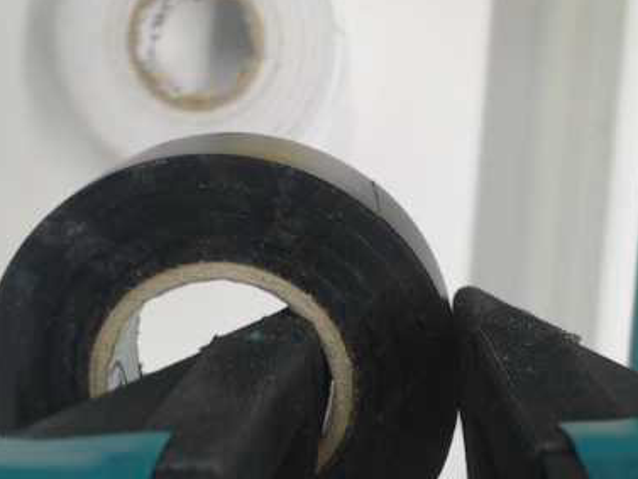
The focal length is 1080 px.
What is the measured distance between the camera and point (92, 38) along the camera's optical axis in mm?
298

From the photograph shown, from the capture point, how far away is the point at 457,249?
0.312m

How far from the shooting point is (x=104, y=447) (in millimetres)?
90

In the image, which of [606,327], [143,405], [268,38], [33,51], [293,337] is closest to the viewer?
[143,405]

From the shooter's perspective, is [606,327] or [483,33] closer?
[606,327]

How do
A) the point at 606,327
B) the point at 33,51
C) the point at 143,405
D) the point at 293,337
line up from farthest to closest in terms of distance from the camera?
the point at 33,51 → the point at 606,327 → the point at 293,337 → the point at 143,405

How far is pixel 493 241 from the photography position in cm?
31.1

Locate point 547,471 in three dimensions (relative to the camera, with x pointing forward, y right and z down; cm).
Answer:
(8.6, 1.8, 1.9)

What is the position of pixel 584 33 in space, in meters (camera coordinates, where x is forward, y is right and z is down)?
(0.285, 0.071, -0.055)

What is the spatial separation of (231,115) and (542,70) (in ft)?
0.290

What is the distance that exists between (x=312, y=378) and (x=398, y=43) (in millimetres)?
190

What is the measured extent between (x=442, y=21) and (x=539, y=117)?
3.9 centimetres

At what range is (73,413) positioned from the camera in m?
0.109

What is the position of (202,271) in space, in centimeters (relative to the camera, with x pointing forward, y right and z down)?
(14.0, -1.5, 0.4)

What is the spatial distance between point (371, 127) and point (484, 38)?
4.1cm

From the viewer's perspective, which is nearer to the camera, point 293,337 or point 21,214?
point 293,337

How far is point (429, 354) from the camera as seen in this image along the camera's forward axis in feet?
0.474

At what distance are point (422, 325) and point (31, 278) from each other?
5.1 cm

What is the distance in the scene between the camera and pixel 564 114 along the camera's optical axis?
294 millimetres

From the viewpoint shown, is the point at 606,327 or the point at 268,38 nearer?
the point at 606,327

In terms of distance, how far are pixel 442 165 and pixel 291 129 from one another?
4.7 cm

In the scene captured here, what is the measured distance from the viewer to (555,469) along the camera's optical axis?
0.280 feet

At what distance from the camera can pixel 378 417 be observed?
0.146 meters
